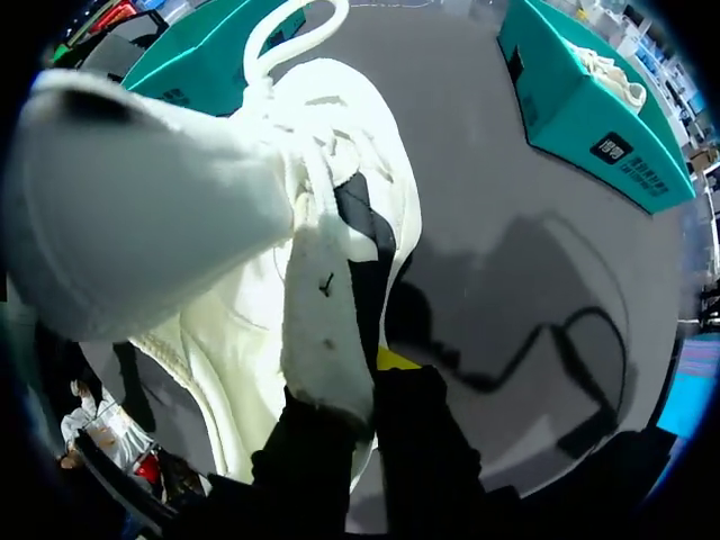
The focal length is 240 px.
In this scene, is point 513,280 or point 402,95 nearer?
point 513,280

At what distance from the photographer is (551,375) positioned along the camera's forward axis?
0.19 metres

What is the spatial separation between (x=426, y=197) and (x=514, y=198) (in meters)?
0.10

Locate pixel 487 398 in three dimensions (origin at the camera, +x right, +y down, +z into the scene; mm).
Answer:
(131, 149, 198)

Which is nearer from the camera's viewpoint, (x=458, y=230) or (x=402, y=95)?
(x=458, y=230)

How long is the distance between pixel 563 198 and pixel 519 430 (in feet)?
0.96

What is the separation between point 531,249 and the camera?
214mm

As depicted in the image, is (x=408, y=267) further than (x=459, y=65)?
No

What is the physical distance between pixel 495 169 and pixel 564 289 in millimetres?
163

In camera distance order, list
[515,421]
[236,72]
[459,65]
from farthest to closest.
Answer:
[459,65]
[236,72]
[515,421]

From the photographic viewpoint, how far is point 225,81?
20.6cm

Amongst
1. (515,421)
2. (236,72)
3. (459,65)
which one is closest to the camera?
(515,421)

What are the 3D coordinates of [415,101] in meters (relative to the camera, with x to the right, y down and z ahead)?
(0.063, -0.197, 0.248)

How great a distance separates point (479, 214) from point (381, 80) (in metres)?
0.22

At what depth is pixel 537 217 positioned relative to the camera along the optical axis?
21.8 centimetres

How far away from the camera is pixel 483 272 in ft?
0.71

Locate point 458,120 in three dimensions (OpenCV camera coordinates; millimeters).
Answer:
(114, -169, 240)

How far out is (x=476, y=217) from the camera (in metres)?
0.22

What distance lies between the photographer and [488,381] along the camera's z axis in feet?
0.66

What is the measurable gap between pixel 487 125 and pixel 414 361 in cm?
28.8

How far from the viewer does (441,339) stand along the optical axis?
212mm

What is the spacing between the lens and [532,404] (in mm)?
190

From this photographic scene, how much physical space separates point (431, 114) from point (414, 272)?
0.19 metres
